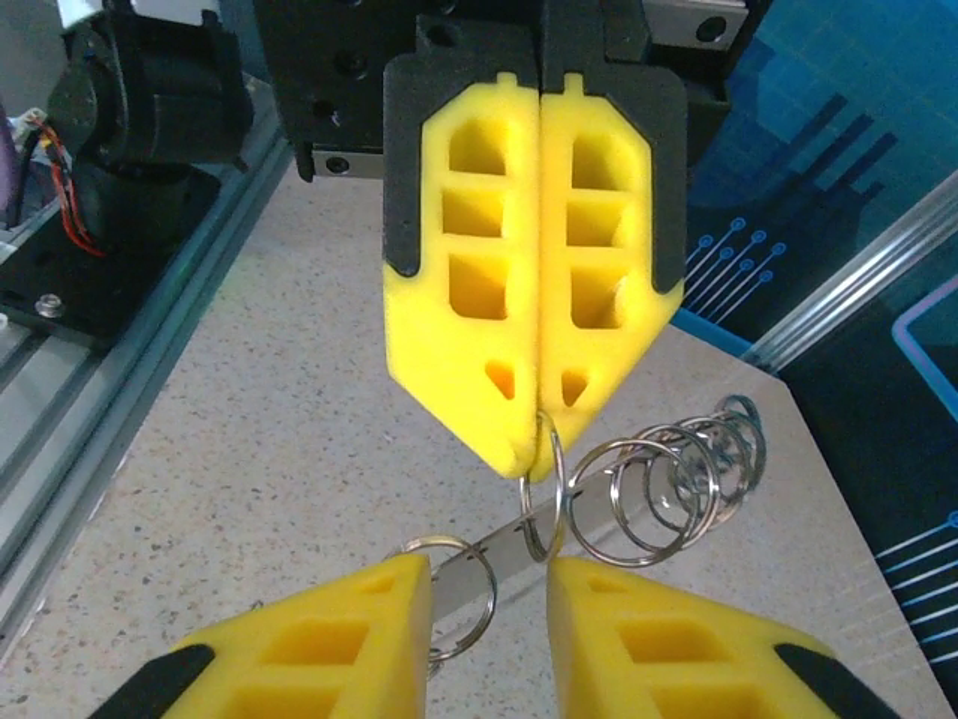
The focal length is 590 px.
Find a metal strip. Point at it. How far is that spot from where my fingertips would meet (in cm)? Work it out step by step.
Where the fingertips would meet: at (489, 583), depth ≈ 9.3 cm
Metal strip: at (930, 223), depth ≈ 70.4 cm
Ahead = object depth − fingertip depth = 70.4 − 9.3 = 61.1 cm
Right of the fingertips ≈ 54.4 cm
Down from the fingertips ≈ -20.7 cm
Distance = √(ahead² + right² + down²) = √(61.1² + 54.4² + (-20.7)²) = 84.4 cm
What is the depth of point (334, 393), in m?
0.40
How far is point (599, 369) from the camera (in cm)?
9.5
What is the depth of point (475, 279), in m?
0.10
